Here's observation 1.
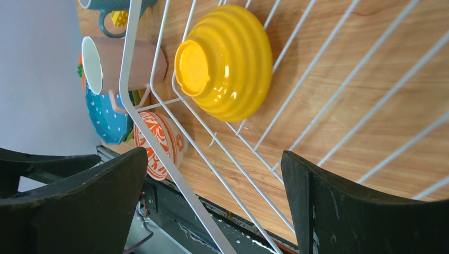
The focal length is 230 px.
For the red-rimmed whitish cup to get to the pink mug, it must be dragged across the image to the left.
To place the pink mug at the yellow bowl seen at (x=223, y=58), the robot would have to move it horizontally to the right in the image.
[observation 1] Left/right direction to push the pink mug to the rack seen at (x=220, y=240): right.
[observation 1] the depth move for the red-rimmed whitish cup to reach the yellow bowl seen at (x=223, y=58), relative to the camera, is closer
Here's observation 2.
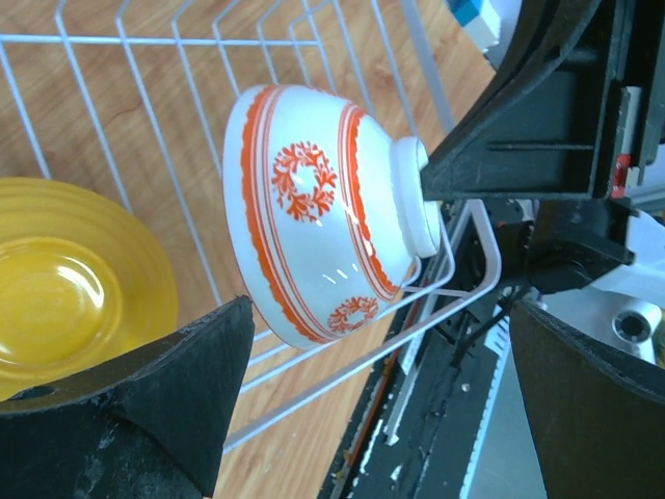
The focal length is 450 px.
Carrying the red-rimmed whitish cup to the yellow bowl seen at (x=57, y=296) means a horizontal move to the left in the frame.
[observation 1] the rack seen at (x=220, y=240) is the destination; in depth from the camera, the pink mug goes closer
